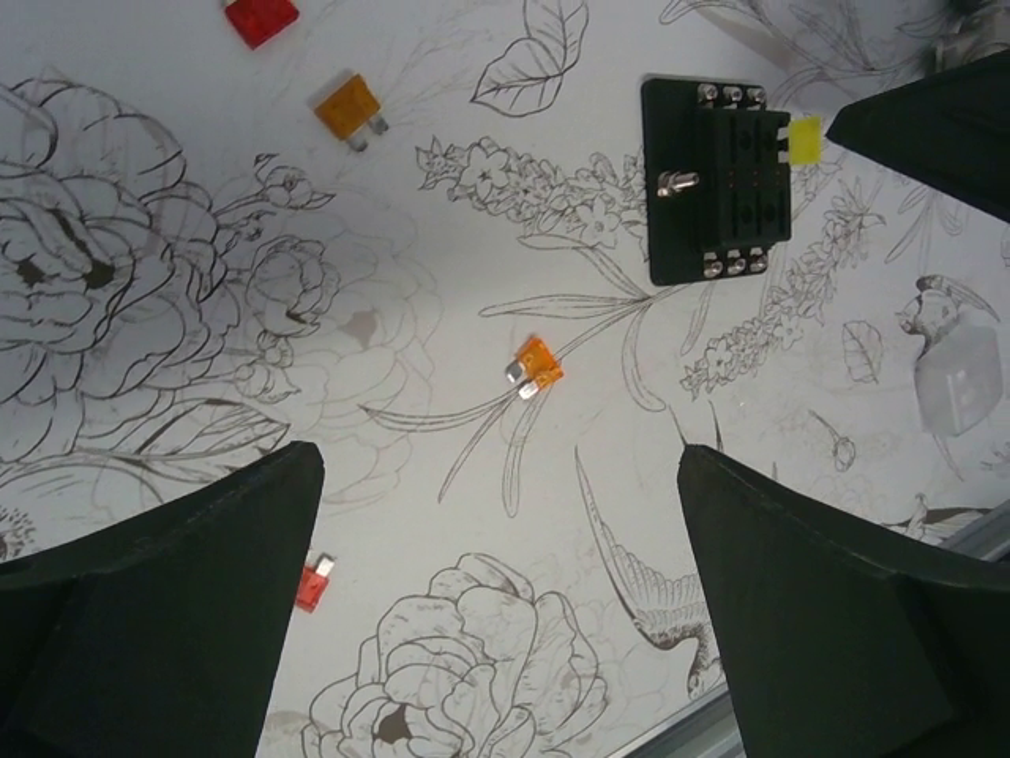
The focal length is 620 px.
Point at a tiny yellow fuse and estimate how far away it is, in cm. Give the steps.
Location: (349, 109)
Opposite edges: (333, 132), (375, 98)
Size in pixels = √((375 - 333)² + (132 - 98)²) = 54 px
True size ≈ 1.8 cm
Depth = focal length · true size / size in pixels = 620 · 1.8 / 54 = 20.7 cm
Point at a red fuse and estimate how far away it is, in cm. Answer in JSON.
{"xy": [261, 22], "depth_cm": 18.5}
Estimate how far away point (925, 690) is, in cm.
6.2
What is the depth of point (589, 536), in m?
0.27
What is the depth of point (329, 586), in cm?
21.9
